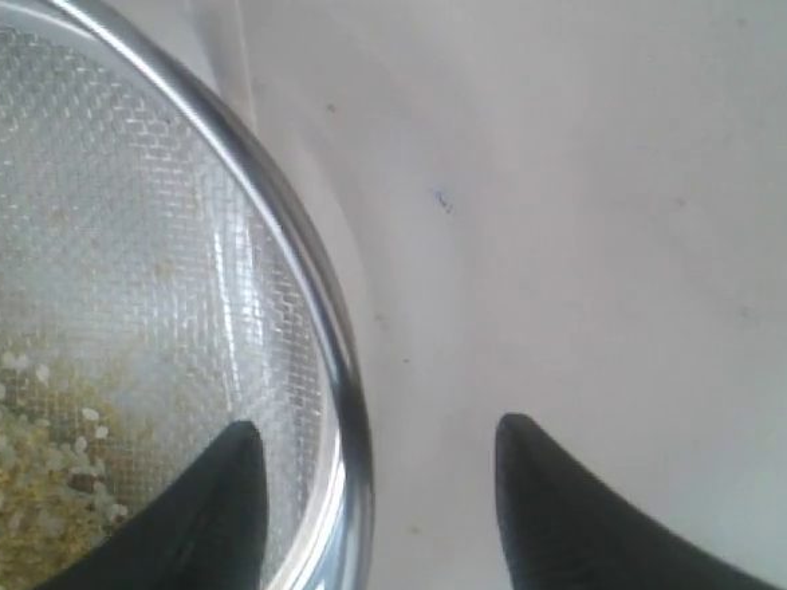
Current distance from fingertips to the grains seen at 6,468? Give it in m. Reply in plain English. Answer: I estimate 0.107 m.
